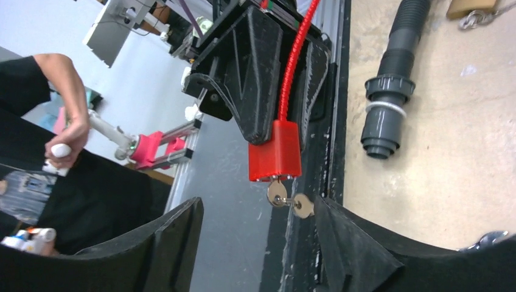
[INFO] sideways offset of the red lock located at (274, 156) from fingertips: right 0.8 centimetres
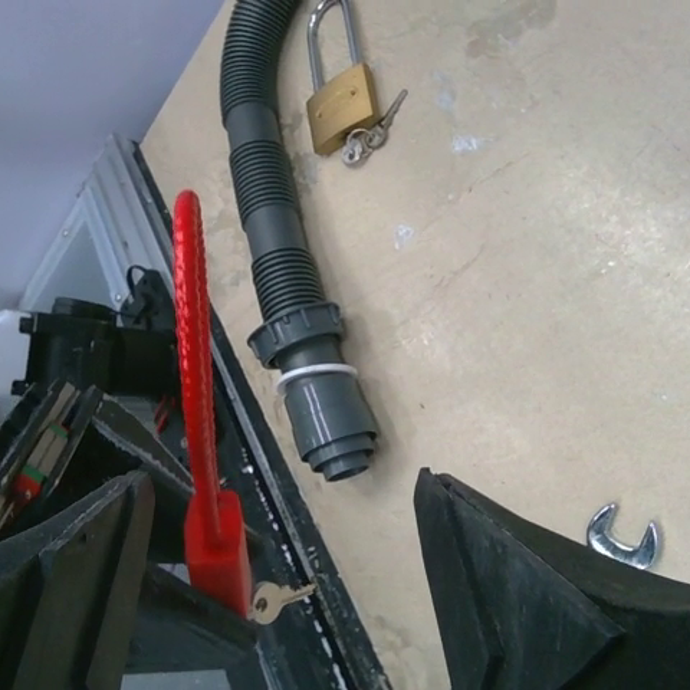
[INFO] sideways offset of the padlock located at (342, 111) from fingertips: right 3.9 centimetres
